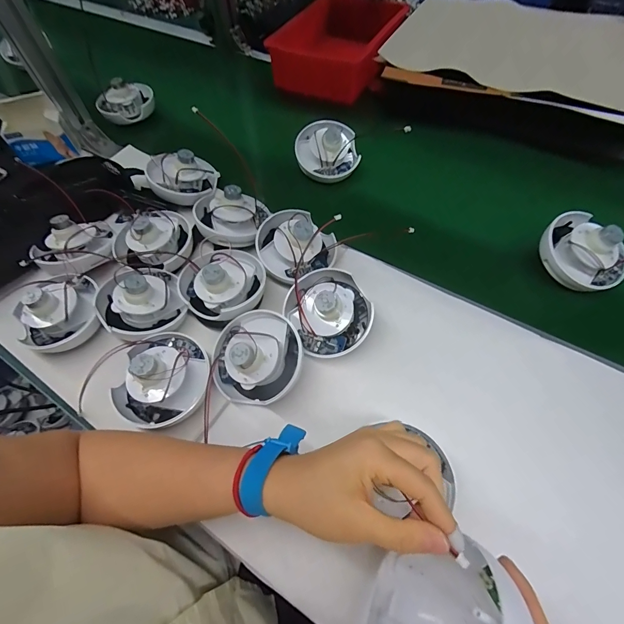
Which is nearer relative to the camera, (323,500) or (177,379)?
(323,500)

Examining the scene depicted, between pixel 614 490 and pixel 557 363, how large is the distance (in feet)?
0.438

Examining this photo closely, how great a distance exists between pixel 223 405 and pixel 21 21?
0.543 meters

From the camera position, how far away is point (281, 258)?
1.516 feet

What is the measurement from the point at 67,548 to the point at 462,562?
237 millimetres

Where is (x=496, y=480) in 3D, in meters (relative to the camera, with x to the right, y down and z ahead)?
(0.209, 0.192, 0.401)

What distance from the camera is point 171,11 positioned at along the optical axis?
0.862m

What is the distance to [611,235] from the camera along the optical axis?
1.374ft

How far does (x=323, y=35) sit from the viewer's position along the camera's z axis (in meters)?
0.767

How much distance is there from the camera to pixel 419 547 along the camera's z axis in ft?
0.727

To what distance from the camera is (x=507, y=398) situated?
0.418 metres

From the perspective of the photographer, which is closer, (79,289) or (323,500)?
(323,500)

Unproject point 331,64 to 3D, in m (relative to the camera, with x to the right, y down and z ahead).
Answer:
(0.037, -0.469, 0.668)

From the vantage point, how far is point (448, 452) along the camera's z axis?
16.76 inches

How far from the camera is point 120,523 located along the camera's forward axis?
0.274 meters

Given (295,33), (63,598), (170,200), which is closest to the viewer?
(63,598)

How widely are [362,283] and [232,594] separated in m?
0.384

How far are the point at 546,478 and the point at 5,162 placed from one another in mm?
911

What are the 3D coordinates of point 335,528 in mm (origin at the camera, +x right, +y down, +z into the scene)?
(16, 146, 239)

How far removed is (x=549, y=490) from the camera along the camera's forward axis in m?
0.379

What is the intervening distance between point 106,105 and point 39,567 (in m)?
0.726

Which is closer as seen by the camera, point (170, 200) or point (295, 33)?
point (170, 200)

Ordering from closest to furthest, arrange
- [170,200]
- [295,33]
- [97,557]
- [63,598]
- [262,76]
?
1. [63,598]
2. [97,557]
3. [170,200]
4. [295,33]
5. [262,76]
